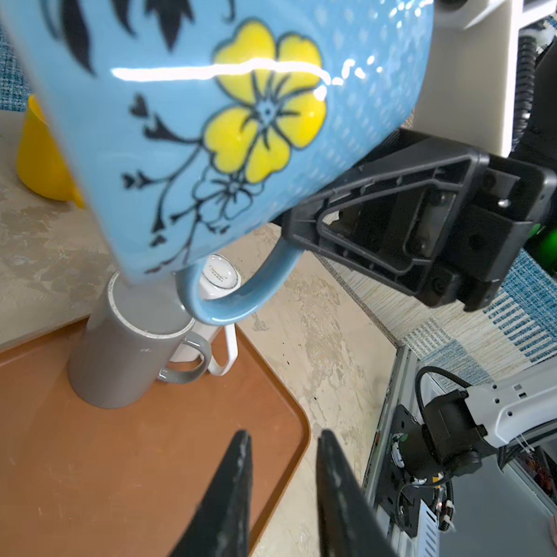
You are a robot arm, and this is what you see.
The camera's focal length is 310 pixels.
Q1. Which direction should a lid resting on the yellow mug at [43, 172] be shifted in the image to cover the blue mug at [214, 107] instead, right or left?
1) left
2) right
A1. 2

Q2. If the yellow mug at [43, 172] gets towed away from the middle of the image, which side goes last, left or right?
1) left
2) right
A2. 2

